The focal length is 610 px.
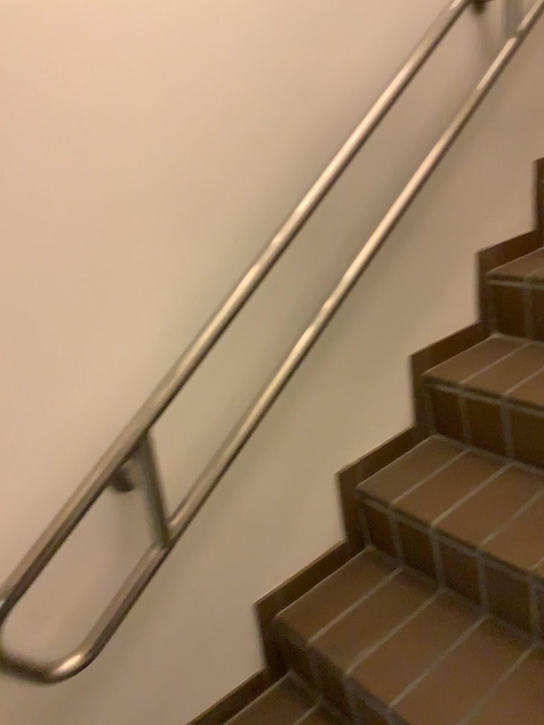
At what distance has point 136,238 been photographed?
95cm

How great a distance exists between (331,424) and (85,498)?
2.07ft

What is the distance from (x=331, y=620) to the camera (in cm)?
127

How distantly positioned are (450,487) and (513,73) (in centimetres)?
105

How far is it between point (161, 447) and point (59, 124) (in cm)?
54

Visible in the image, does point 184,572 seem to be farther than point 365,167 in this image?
No

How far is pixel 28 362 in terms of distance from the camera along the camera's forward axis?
34.6 inches

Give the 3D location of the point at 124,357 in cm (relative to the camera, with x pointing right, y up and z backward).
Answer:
(-24, 0, -98)

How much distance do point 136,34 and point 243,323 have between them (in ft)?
1.65

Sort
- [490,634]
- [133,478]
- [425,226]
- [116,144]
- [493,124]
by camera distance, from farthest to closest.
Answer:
[493,124] > [425,226] > [490,634] > [133,478] > [116,144]

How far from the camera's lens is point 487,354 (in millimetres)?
1537

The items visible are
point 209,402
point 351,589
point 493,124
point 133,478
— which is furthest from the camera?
point 493,124

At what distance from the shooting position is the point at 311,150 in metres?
1.15

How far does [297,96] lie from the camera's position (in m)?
1.10

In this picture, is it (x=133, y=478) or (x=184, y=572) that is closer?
(x=133, y=478)

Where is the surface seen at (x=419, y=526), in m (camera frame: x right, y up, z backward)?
(0.30, -0.35, -1.24)

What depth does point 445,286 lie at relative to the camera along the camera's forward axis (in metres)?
1.53

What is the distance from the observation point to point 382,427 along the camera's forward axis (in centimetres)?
148

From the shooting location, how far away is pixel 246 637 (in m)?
1.30

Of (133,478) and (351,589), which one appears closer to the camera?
(133,478)

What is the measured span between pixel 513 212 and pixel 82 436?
130cm

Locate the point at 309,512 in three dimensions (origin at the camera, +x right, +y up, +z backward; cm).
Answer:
(9, -35, -136)

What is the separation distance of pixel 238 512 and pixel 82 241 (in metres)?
0.61
